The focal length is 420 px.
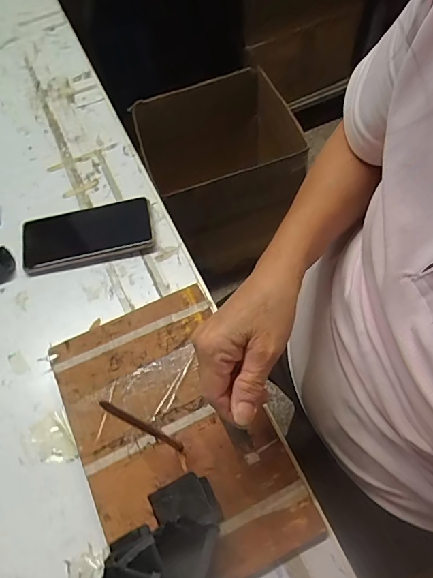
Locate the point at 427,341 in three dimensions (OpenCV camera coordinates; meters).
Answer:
(0.134, 0.033, 0.270)

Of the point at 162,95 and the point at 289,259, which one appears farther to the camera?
the point at 162,95

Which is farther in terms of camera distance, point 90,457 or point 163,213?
point 163,213

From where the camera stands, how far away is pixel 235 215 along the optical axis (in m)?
1.103

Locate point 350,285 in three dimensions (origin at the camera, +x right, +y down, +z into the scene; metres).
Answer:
(0.112, -0.003, 0.354)

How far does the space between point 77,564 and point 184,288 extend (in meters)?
0.278

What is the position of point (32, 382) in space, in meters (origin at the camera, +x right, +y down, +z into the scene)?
(-0.198, 0.100, 0.456)

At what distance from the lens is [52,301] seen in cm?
49.8

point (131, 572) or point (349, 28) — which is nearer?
point (131, 572)

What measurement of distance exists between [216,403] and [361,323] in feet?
0.440

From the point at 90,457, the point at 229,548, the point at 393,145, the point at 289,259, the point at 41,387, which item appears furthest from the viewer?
the point at 41,387

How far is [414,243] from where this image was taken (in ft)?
0.897

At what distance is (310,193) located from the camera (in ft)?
1.174

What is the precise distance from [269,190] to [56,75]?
560 mm

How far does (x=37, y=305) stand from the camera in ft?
1.618

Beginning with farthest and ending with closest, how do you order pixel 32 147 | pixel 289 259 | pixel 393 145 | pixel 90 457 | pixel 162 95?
pixel 162 95 → pixel 32 147 → pixel 90 457 → pixel 289 259 → pixel 393 145

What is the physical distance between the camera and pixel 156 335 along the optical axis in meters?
0.456

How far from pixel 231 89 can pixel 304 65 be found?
0.325 metres

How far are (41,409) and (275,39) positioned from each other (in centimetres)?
113.5

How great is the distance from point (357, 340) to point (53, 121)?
0.537m

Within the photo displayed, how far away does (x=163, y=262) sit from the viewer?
51.3cm

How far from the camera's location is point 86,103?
635mm

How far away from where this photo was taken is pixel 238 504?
38.0 cm
